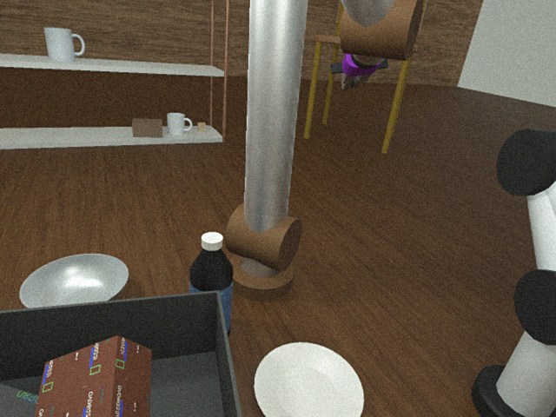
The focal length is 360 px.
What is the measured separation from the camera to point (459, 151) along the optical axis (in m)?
1.812

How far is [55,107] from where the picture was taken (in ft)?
6.003

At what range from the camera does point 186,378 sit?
511mm

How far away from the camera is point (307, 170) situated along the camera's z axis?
134.4cm

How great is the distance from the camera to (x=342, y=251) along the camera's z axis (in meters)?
0.860

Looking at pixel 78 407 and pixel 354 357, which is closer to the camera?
pixel 78 407

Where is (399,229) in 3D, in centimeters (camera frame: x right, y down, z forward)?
(33.6, 5.9, 98.9)

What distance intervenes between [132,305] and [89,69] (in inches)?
42.75

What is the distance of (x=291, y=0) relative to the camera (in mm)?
465

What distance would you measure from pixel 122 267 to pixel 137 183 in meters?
0.496

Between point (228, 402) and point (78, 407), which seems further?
point (228, 402)

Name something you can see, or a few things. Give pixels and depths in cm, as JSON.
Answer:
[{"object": "bowl", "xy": [75, 281], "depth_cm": 65.9}, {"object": "plate", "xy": [307, 383], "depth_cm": 52.2}]

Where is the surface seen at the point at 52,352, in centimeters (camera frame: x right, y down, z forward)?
(-30.4, 19.4, 48.1)

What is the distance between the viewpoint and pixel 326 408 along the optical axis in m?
0.489

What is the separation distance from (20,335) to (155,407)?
196mm

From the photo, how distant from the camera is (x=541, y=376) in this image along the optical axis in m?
0.445

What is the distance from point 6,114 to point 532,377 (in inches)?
81.18

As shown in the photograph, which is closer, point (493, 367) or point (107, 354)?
point (107, 354)
